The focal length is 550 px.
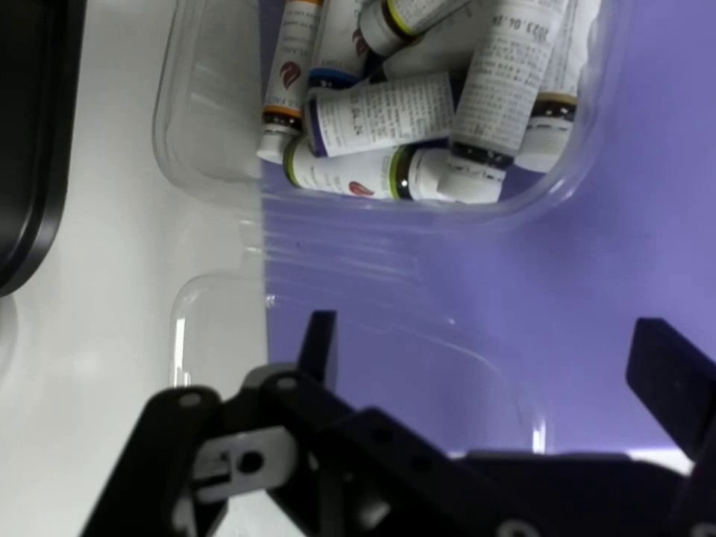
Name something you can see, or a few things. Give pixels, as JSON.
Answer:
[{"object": "clear bowl", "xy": [210, 127]}, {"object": "transparent lid", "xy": [397, 374]}]

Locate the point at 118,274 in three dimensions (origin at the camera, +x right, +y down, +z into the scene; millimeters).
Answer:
(-144, 4, 339)

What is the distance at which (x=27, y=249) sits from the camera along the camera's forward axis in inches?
14.74

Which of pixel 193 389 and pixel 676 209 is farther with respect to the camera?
pixel 676 209

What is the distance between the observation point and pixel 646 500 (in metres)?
0.084

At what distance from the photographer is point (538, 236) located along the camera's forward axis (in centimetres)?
20.3

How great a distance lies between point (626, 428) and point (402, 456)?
0.413 ft

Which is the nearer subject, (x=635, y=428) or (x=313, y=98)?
(x=635, y=428)

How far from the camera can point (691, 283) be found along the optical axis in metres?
0.174

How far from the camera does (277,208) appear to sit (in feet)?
0.904

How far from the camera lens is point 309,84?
0.802 feet

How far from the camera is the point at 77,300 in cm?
35.8

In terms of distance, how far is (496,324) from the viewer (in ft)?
0.680

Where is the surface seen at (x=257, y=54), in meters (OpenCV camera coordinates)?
(-0.054, -0.115, 0.298)

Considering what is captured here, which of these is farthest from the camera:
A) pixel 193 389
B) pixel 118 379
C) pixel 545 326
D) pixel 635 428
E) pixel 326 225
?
pixel 118 379

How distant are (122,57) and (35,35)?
0.256 feet

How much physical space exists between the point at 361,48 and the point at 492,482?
20.4cm

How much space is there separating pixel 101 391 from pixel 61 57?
0.762 ft
